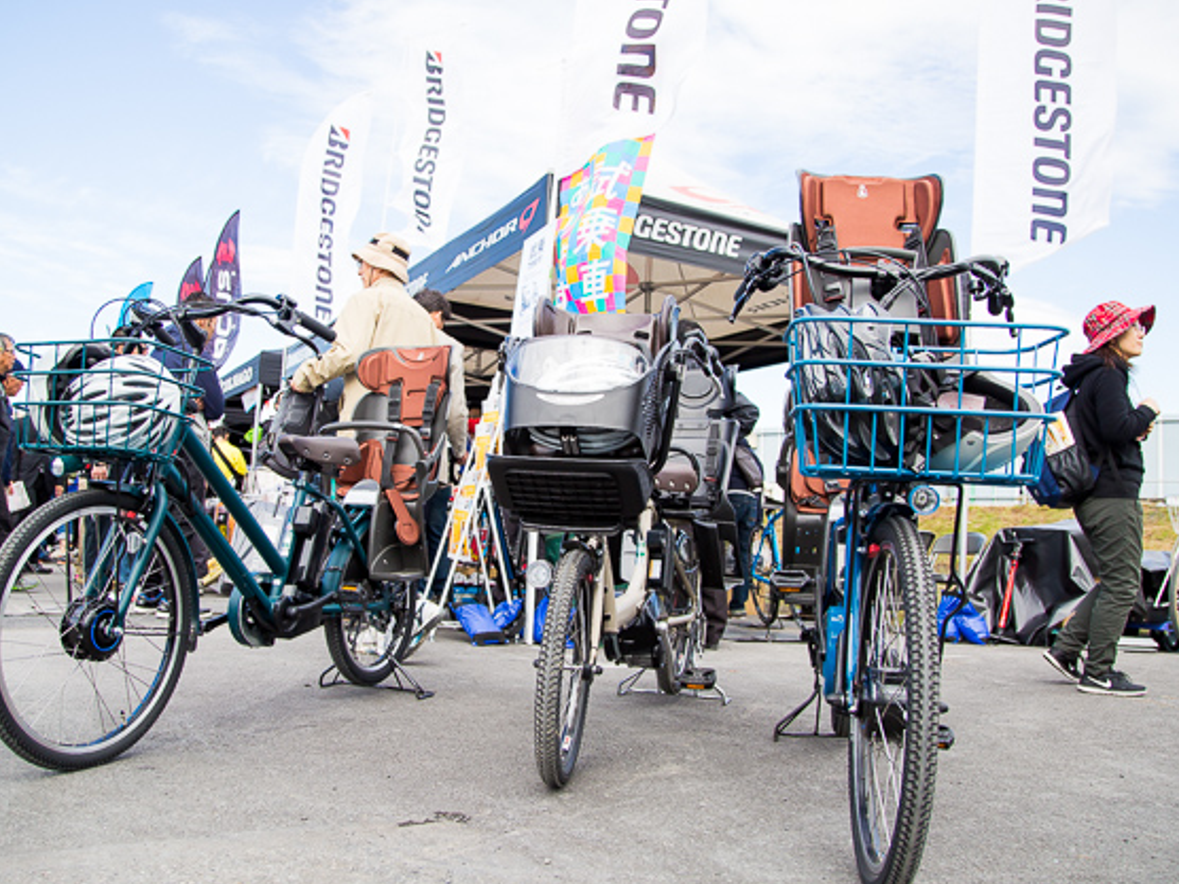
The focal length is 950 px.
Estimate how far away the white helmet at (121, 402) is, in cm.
283.8
